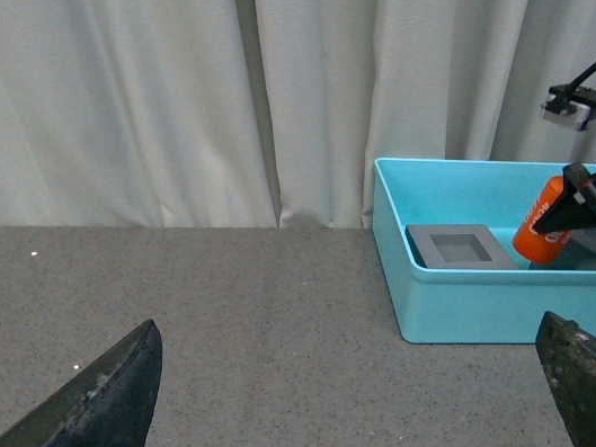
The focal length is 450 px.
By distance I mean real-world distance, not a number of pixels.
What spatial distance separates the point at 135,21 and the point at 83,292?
305 mm

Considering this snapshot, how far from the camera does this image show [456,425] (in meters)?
0.373

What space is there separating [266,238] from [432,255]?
0.248m

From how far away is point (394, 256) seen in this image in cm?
47.8

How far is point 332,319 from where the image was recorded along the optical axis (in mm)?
482

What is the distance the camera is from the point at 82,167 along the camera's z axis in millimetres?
578

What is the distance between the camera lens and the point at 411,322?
0.435m

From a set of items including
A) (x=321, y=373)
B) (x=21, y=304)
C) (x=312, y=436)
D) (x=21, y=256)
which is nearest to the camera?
(x=312, y=436)

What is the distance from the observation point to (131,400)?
81 mm

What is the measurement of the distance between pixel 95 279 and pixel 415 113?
434 mm

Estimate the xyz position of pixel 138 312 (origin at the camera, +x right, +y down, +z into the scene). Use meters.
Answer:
(-0.173, 0.097, 0.484)

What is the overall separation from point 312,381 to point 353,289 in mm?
143

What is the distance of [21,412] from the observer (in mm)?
374

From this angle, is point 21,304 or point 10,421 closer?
point 10,421

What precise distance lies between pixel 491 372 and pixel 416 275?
0.130 meters

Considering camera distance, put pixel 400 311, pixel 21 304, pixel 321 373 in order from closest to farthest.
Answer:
pixel 321 373, pixel 400 311, pixel 21 304

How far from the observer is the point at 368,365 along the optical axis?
1.400 ft

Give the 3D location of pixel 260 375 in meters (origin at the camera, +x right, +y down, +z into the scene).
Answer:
(-0.035, 0.142, 0.413)

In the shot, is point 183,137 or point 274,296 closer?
point 274,296

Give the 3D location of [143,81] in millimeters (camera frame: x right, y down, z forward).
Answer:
(-179, -164, 531)

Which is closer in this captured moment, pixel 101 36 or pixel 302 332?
pixel 302 332

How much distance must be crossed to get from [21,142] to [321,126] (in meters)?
0.373

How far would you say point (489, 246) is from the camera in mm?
457
